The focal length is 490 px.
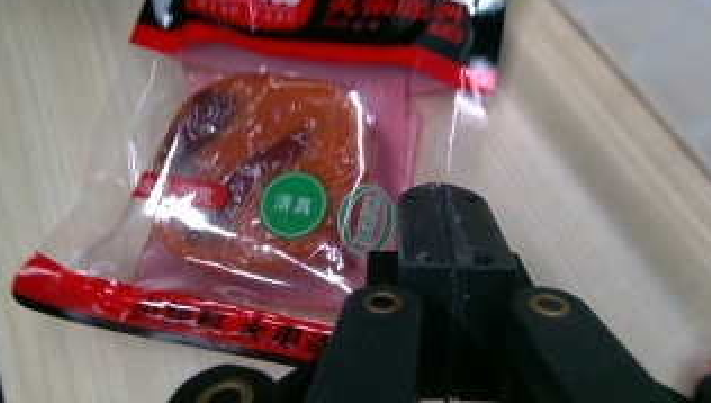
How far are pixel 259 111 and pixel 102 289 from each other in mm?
61

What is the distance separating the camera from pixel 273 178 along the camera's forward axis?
5.02 inches

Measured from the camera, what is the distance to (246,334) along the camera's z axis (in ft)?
0.40

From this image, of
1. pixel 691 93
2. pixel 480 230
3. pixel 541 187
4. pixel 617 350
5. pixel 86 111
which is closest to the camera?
pixel 617 350

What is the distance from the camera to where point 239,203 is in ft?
0.42

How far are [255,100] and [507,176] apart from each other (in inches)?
2.97

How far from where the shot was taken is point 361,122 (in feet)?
0.45

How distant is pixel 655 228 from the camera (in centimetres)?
13.0

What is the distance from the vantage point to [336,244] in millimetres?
121

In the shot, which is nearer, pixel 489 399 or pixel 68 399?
pixel 489 399

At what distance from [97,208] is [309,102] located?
77 millimetres

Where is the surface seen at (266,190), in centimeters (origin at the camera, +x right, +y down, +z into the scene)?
(-2.2, -0.3, 12.7)

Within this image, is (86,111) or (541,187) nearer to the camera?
(541,187)

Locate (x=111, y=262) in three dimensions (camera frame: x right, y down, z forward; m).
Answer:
(-0.072, 0.018, 0.150)

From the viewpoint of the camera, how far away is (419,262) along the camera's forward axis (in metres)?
0.07

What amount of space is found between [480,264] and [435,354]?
0.051 ft

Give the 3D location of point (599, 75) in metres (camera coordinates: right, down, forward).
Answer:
(0.077, -0.040, 0.148)

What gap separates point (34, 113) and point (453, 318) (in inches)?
6.58

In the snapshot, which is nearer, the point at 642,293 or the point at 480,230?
the point at 480,230

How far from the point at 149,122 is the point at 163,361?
0.08 meters

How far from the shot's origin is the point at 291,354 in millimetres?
119

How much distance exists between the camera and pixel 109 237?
0.505ft

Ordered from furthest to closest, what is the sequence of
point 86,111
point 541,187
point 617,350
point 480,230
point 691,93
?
1. point 86,111
2. point 541,187
3. point 691,93
4. point 480,230
5. point 617,350
